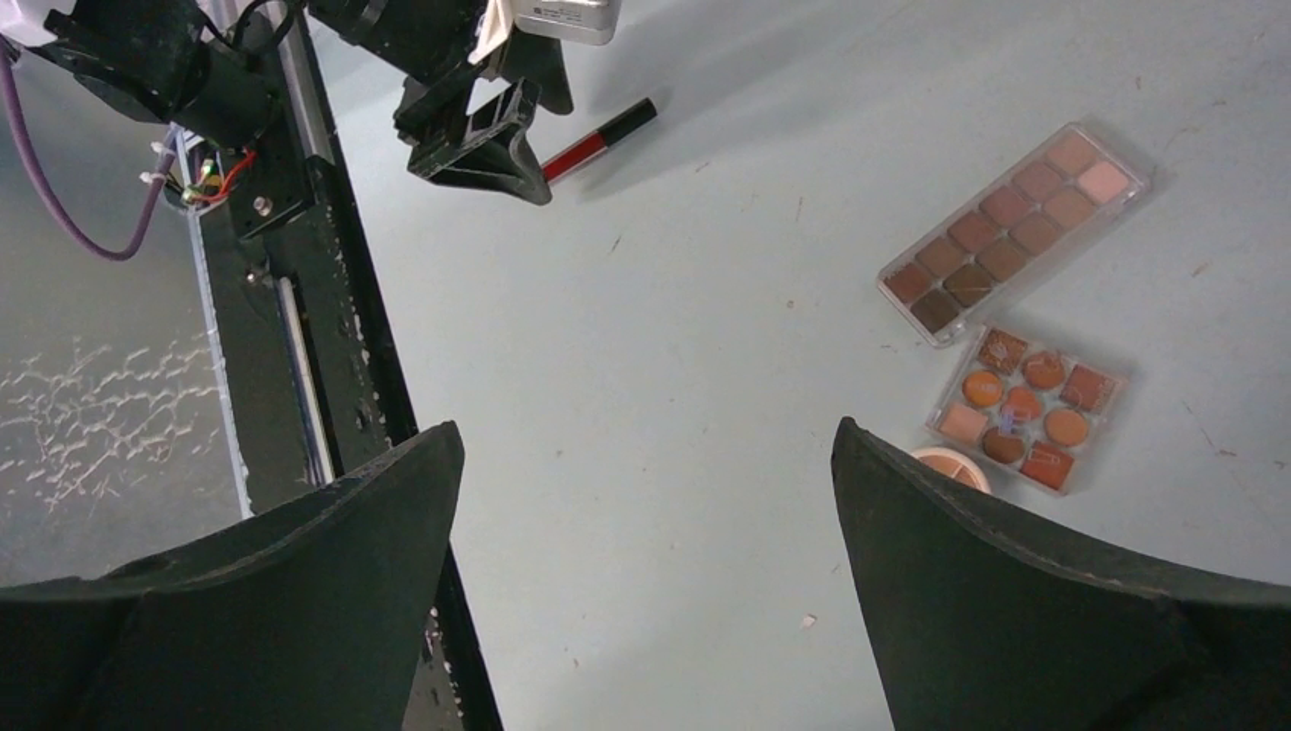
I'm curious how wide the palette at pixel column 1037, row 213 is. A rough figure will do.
Approximately 5cm.
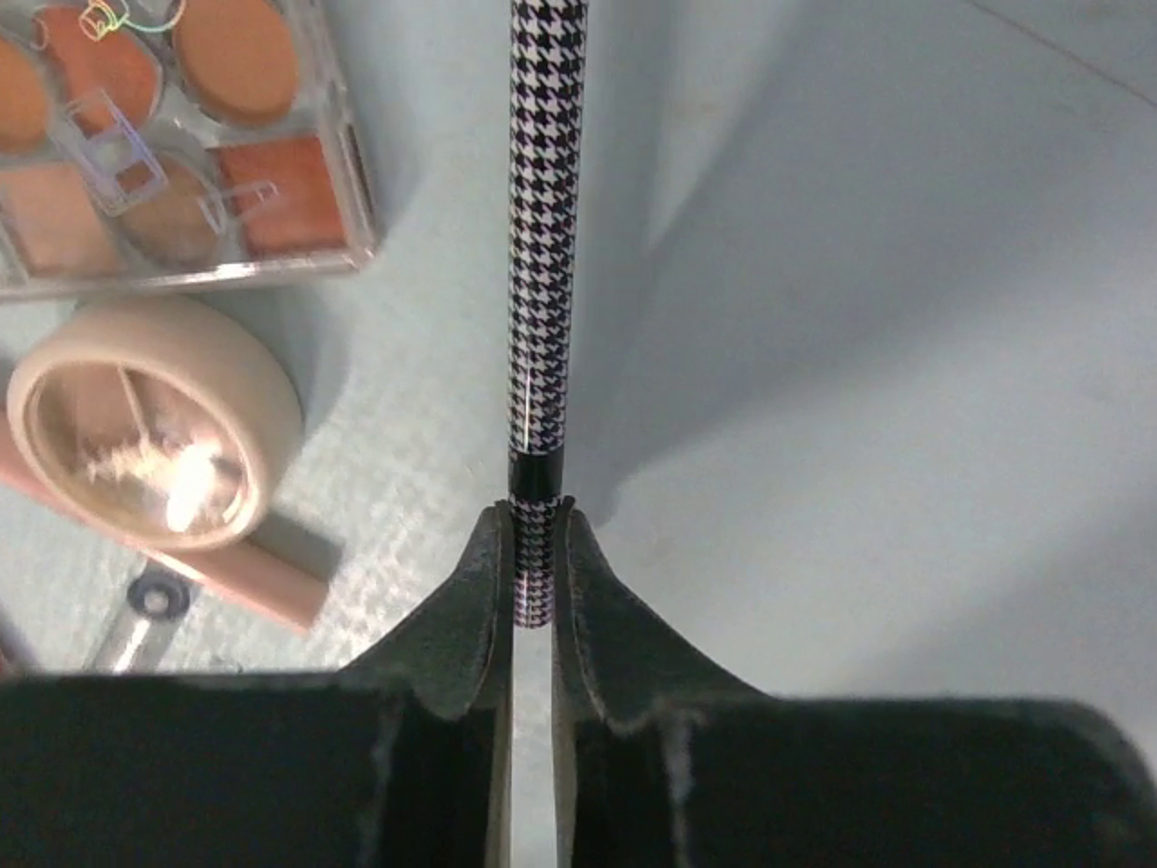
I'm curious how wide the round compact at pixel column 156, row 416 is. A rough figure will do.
Approximately 5cm.
